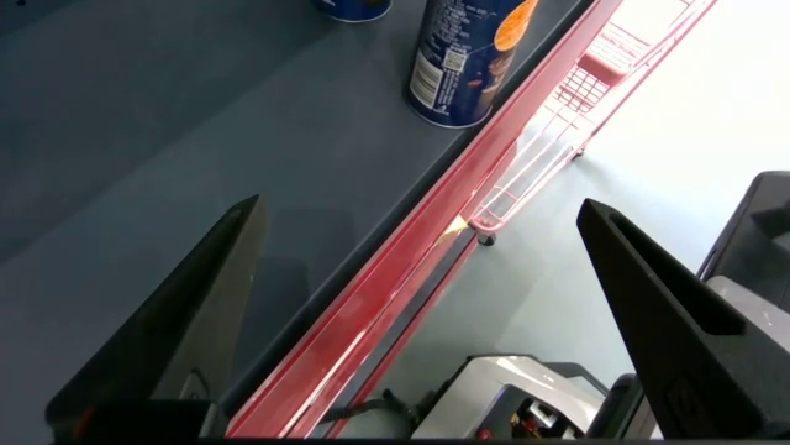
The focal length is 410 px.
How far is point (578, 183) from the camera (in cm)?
145.5
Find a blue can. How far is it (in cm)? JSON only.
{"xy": [473, 31], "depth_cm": 22.4}
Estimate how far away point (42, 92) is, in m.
0.262
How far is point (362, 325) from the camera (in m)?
0.247
